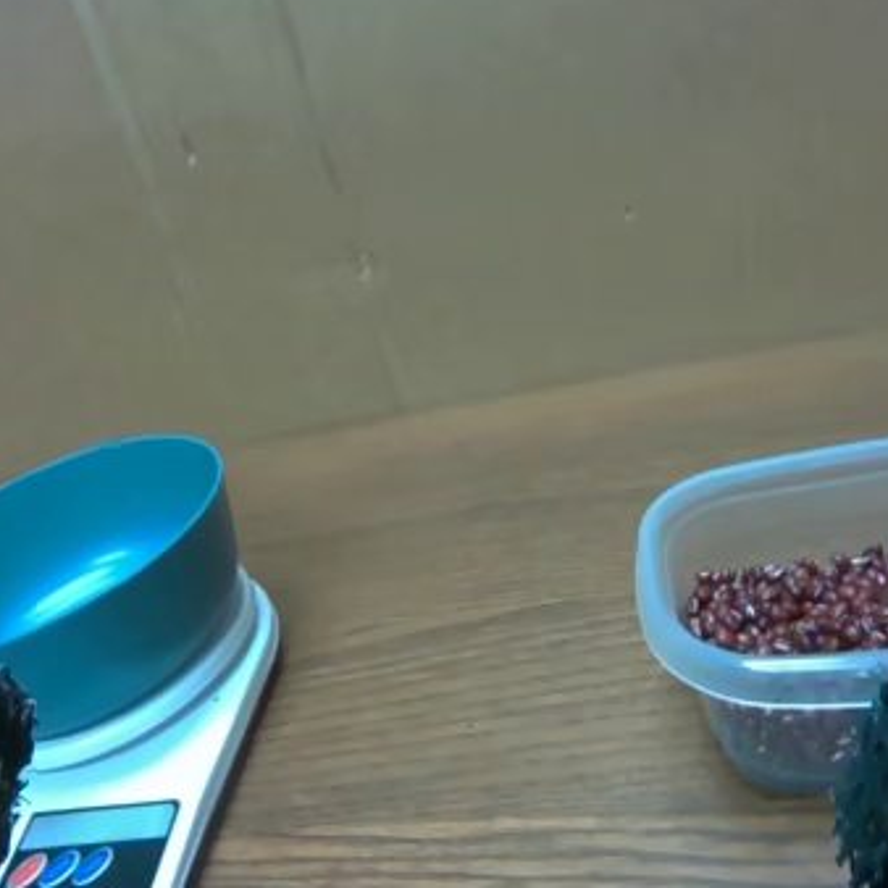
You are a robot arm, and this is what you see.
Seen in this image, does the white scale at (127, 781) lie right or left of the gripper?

left

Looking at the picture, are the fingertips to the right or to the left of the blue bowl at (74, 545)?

right

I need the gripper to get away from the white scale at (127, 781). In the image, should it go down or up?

up

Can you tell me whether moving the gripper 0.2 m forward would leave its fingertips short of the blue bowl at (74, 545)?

yes

